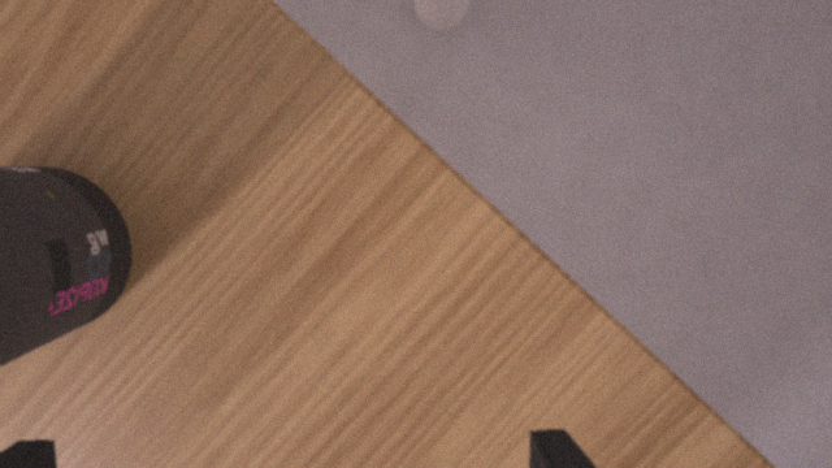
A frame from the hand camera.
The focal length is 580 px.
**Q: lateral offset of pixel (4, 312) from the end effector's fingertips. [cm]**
8.2 cm left

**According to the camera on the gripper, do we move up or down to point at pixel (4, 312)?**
up

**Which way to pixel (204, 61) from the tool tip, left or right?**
left

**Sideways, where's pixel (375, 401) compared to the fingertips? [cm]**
1.2 cm right

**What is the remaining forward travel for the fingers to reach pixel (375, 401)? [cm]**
~10.2 cm

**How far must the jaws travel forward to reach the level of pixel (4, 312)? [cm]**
~4.0 cm

